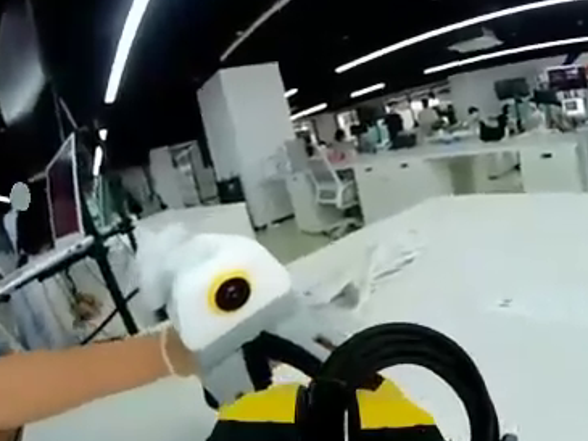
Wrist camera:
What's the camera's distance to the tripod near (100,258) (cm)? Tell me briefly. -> Depth: 84cm.
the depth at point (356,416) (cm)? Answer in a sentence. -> The camera is 8cm from point (356,416).
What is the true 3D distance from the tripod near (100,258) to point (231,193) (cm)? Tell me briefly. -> 405cm
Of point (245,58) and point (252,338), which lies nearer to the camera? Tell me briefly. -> Point (252,338), by the look of it.
